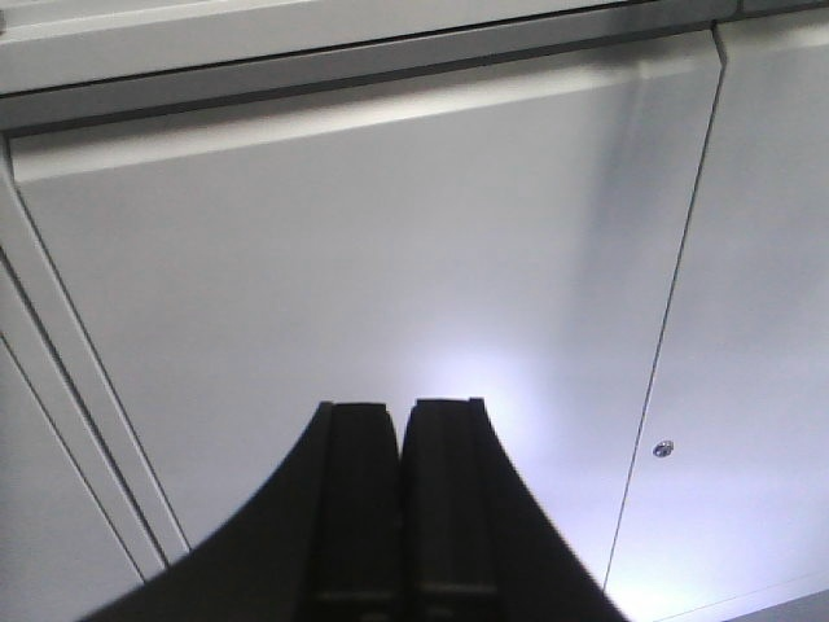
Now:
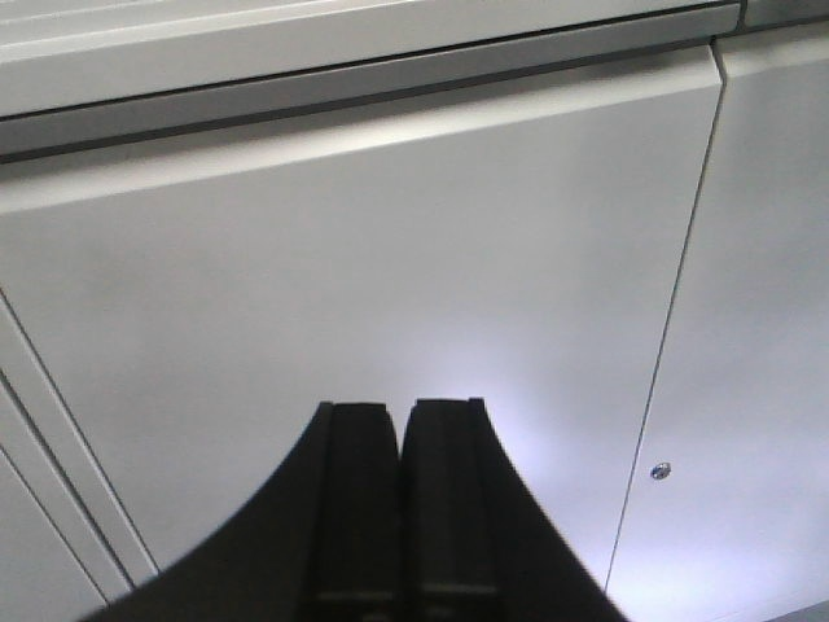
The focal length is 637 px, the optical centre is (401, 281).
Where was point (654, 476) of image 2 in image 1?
[657, 454]
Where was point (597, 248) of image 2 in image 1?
[598, 228]
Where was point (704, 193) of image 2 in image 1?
[704, 176]
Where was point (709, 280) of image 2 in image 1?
[710, 263]
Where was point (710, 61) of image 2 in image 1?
[711, 45]
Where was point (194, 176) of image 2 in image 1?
[209, 150]
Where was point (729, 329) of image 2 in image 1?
[731, 313]
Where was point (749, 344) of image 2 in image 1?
[751, 328]
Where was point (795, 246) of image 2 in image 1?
[797, 232]
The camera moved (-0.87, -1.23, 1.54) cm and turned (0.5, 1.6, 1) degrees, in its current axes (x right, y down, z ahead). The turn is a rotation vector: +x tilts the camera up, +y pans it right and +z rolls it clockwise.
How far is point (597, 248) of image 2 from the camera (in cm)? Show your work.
In image 1: (598, 228)
Lens distortion: small
Without the rotation = (598, 228) rotated by (-0.5, -1.6, -1) degrees = (578, 231)
Disparity in x = 578 - 597 = -19 px
Pixels from centre = 578 - 401 = 177 px
Depth = (focal length * move right - pixels from centre * move ahead) / disparity = (637 * (-0.87) - 177 * 1.54) / (-19) = (-554.19 - 272.58) / (-19) = -826.77 / (-19) = 43.5 cm
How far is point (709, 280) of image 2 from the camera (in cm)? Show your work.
In image 1: (710, 263)
Lens distortion: small
Without the rotation = (710, 263) rotated by (-0.5, -1.6, -1) degrees = (688, 264)
Disparity in x = 688 - 709 = -21 px
Pixels from centre = 688 - 401 = 287 px
Depth = (focal length * move right - pixels from centre * move ahead) / disparity = (637 * (-0.87) - 287 * 1.54) / (-21) = (-554.19 - 441.98) / (-21) = -996.17 / (-21) = 47.4 cm
